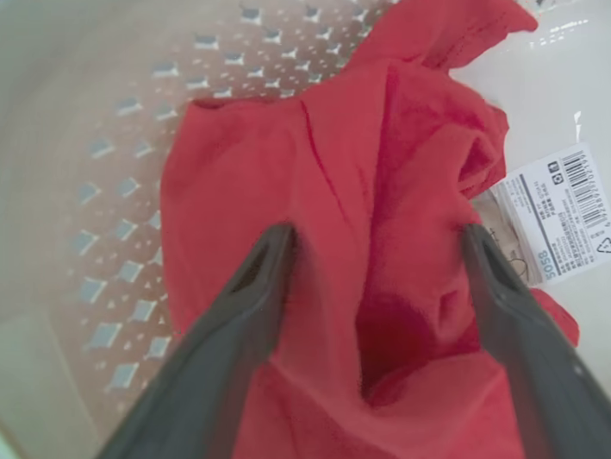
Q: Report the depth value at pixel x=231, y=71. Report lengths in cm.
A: Roughly 14.2 cm
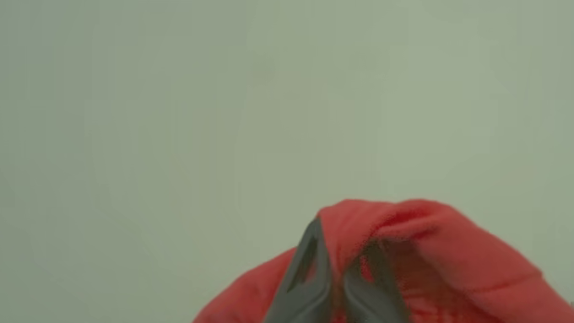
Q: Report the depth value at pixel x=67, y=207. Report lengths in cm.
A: Roughly 38.6 cm
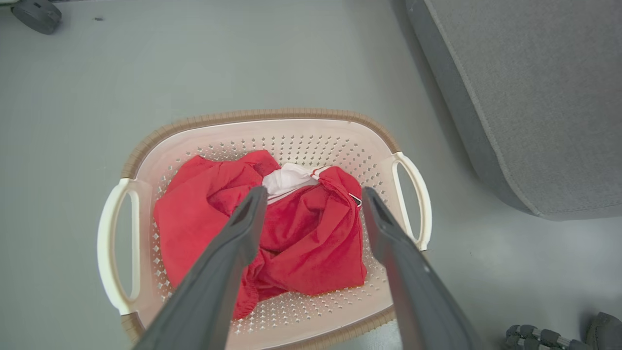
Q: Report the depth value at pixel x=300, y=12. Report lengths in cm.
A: Roughly 51.9 cm
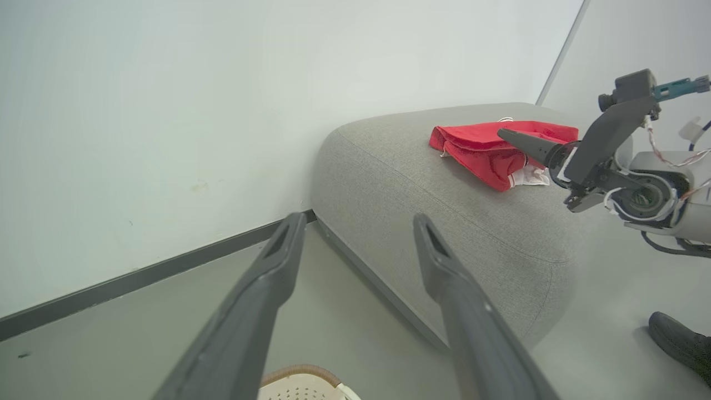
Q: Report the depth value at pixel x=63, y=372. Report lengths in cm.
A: Roughly 43.5 cm
